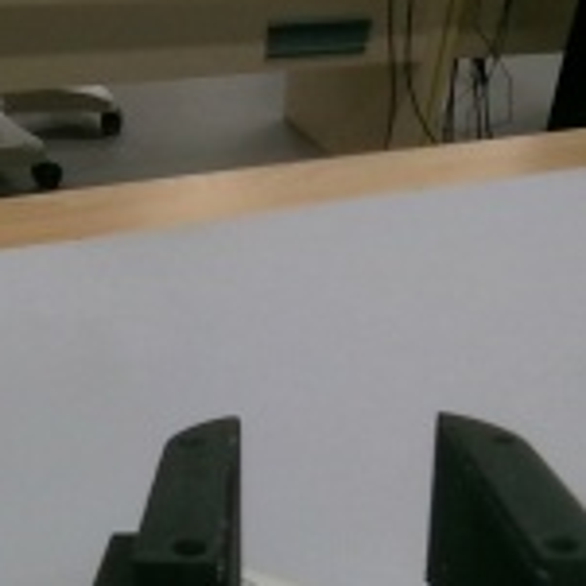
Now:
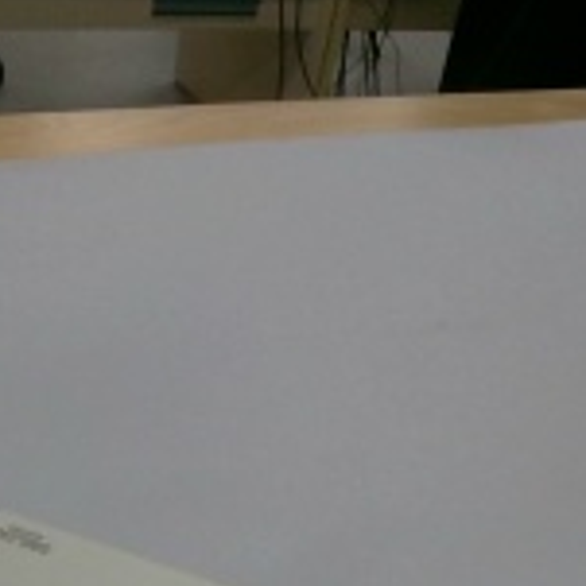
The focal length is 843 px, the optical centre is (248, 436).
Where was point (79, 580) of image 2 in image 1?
out of view
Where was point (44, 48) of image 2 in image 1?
[158, 94]
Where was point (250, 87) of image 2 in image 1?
[359, 121]
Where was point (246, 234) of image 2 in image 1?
[394, 287]
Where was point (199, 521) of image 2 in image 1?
[380, 566]
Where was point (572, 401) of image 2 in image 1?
out of view
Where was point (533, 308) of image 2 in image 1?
out of view
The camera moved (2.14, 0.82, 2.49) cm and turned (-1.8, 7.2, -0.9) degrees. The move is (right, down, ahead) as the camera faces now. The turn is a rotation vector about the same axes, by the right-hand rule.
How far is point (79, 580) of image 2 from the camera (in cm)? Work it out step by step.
Same point in image 1: out of view, so can't triangulate
Estimated depth ≈ 19.1 cm
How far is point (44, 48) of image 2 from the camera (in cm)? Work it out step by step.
Same point in image 1: (158, 94)
Lens distortion: small
With the camera's turn undone = (158, 94) rotated by (1.8, -7.2, 0.9) degrees = (53, 53)
Shift in x = 53 − 44 = 9 px, too small to triangulate
Estimated depth ≈ 211.3 cm
